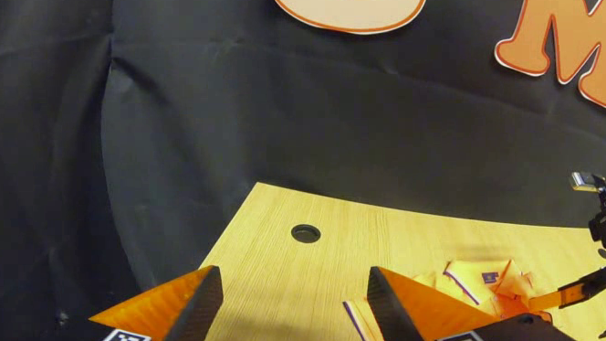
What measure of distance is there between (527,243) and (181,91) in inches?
33.15

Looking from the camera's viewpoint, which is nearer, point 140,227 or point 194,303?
point 194,303

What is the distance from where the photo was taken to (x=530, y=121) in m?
0.438

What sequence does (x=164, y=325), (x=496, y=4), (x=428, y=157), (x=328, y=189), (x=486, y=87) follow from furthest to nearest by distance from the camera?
(x=328, y=189), (x=428, y=157), (x=486, y=87), (x=496, y=4), (x=164, y=325)

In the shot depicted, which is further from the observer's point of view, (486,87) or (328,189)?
(328,189)

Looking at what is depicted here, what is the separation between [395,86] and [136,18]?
498mm

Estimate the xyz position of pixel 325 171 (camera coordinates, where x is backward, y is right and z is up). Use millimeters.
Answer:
(-616, 47, -3)

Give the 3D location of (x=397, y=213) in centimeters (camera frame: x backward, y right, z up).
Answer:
(-61.4, 20.7, -11.0)

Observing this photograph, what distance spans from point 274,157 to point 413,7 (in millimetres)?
427

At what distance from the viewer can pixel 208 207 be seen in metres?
0.639

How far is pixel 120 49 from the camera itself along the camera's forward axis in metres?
0.422

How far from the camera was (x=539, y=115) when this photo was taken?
42.3 centimetres

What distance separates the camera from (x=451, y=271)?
1.434 ft

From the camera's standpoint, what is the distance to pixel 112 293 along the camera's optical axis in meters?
0.561

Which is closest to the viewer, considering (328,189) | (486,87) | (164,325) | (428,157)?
(164,325)

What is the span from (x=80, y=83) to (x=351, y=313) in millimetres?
604

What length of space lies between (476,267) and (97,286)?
2.637 ft

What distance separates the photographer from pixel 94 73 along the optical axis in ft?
1.327

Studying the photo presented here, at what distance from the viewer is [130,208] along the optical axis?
0.568 m

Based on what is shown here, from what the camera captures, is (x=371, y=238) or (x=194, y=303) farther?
(x=371, y=238)

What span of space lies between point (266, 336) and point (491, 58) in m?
0.592

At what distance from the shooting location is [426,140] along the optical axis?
1.733 ft

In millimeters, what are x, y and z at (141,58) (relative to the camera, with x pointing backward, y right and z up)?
(-439, -298, 226)
